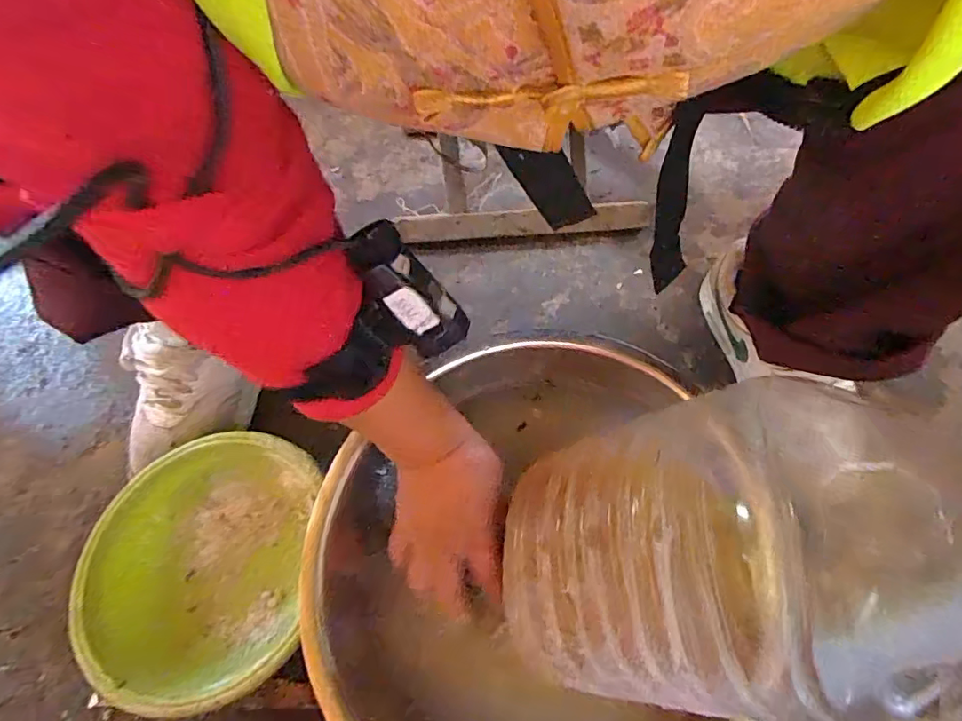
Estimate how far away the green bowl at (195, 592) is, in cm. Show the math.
Edges: (199, 437), (197, 715)
Physical size ~ 22.5 cm
Size in the image = sqrt((199 - 197)**2 + (715 - 437)**2) = 278 px
Focal length ~ 530 px
Depth = focal length * physical size / size in the image = 530 * 22.5 / 278 = 42.9 cm
